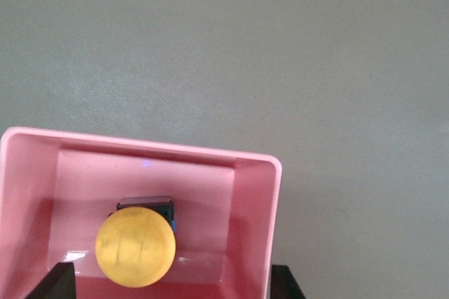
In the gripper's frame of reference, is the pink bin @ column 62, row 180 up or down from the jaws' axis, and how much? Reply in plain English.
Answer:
Should be 32 mm up.
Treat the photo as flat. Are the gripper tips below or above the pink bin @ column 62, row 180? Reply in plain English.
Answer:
In the photo, the gripper tips are below the pink bin @ column 62, row 180.
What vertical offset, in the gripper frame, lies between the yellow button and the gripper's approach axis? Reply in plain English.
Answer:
Target offset 19 mm up.
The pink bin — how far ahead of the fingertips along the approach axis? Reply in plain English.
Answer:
Something like 72 mm.
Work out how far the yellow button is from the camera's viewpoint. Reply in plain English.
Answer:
The yellow button sits about 158 mm away.
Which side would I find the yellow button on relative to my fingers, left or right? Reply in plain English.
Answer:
From what I can see, left.
